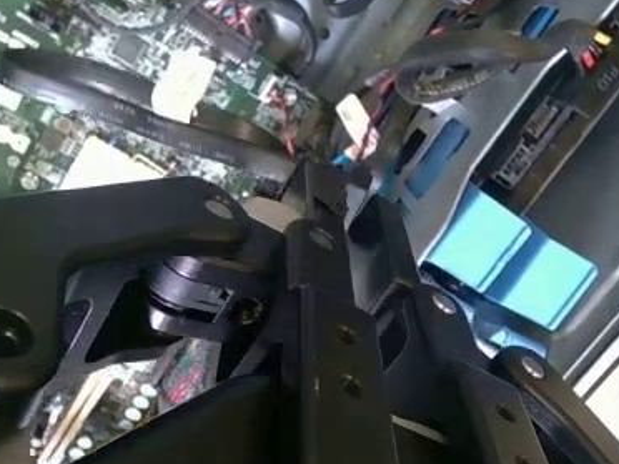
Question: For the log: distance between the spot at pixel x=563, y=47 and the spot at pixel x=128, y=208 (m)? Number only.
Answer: 0.133

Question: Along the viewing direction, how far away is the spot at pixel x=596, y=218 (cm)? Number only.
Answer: 24.5

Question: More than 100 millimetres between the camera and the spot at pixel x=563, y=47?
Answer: yes

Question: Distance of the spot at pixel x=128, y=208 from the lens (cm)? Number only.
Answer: 9.8

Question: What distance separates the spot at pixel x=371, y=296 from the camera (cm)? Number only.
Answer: 12.7

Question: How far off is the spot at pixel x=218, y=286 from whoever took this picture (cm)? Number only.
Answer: 10.7

